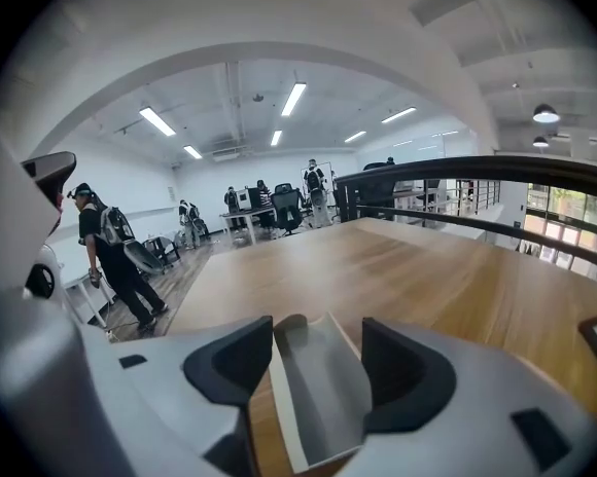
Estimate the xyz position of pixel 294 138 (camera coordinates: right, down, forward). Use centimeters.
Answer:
(-19.6, -383.9, 535.9)

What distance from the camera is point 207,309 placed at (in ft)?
0.906

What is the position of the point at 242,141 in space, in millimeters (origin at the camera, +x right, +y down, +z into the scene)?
(-2033, -3428, 4881)

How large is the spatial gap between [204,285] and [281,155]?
20.516ft

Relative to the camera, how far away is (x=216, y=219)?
5.496 m

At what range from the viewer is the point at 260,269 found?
0.419 m

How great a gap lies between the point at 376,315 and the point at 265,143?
6.334 m

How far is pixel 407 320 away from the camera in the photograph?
170 millimetres

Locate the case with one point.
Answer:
[315, 396]

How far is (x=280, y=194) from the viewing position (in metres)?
2.596

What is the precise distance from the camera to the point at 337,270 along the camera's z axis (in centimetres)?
34.4

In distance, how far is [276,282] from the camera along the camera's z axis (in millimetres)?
344

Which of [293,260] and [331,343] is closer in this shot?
[331,343]

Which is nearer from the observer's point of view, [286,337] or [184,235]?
[286,337]

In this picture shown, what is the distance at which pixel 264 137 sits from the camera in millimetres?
5013

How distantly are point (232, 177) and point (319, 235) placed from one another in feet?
19.234

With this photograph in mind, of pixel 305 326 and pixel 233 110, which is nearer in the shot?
pixel 305 326

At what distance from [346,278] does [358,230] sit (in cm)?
35.3
